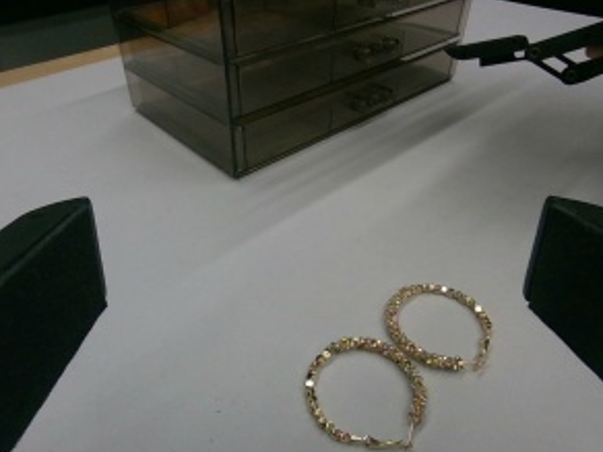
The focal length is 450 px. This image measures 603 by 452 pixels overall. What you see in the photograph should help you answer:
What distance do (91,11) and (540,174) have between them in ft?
5.838

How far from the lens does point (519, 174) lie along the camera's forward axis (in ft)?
0.934

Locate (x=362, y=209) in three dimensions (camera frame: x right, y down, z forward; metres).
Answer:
(0.034, -0.009, 0.254)

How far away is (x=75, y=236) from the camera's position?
8.0cm

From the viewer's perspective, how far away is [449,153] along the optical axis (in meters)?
0.302

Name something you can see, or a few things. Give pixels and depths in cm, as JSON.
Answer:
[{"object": "earrings", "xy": [399, 362], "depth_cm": 17.5}]

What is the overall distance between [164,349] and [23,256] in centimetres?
12.1

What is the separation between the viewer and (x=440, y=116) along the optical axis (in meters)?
0.345

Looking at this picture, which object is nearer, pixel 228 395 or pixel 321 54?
pixel 228 395

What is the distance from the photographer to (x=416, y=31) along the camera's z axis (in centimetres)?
32.6

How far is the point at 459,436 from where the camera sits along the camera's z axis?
15.5cm

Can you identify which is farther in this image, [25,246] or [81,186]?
[81,186]

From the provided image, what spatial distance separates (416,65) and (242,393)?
11.05 inches

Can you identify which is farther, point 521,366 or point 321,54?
point 321,54

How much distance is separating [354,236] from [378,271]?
0.028 metres

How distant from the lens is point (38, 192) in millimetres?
260

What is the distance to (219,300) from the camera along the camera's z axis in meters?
0.200

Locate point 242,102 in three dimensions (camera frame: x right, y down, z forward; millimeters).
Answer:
(-33, -69, 249)
